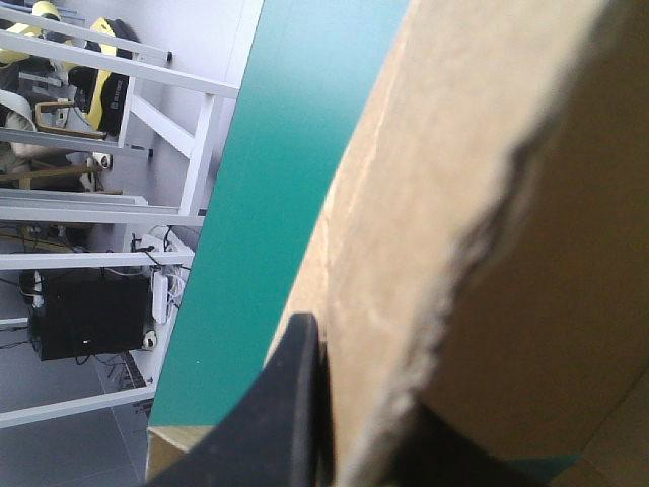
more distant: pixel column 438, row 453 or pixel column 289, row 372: pixel column 289, row 372
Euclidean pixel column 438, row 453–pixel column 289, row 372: 31 mm
